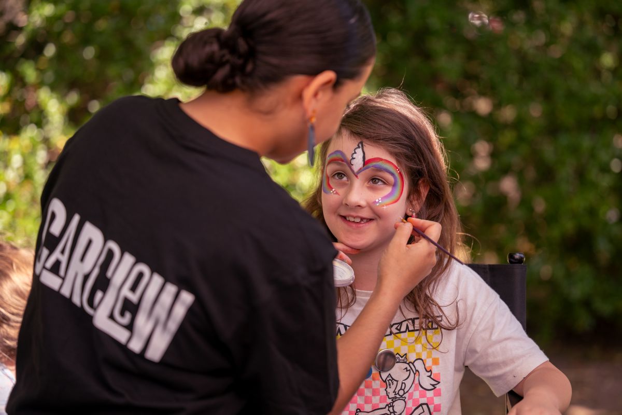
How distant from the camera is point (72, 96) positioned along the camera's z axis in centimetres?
423

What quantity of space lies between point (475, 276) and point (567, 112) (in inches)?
112

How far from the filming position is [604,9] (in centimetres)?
473

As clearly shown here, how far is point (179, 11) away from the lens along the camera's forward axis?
4.23 meters

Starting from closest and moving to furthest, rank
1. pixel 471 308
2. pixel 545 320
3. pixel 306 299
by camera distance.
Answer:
1. pixel 306 299
2. pixel 471 308
3. pixel 545 320

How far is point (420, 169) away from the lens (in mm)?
2111

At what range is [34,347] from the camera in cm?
135

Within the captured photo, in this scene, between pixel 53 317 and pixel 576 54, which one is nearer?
pixel 53 317

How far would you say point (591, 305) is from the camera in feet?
16.4

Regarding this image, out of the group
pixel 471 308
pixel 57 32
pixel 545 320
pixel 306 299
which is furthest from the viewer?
pixel 545 320

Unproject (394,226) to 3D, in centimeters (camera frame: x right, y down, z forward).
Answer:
(23, 5, 203)

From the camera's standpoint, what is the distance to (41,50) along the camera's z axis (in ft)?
14.0

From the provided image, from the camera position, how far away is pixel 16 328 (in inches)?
91.5

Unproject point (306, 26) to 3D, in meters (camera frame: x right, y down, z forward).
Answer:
(-0.01, -0.32, 1.29)

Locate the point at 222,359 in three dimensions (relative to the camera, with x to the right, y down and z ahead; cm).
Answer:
(-16, 27, 129)

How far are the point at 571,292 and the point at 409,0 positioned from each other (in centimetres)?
217

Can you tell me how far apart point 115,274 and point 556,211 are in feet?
12.8

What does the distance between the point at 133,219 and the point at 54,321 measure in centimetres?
24

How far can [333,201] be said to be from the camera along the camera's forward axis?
205 cm

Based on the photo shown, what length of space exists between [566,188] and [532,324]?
1264mm

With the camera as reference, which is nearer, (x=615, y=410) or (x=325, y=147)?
(x=325, y=147)

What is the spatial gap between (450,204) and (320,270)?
41.1 inches

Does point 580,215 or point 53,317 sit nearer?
point 53,317
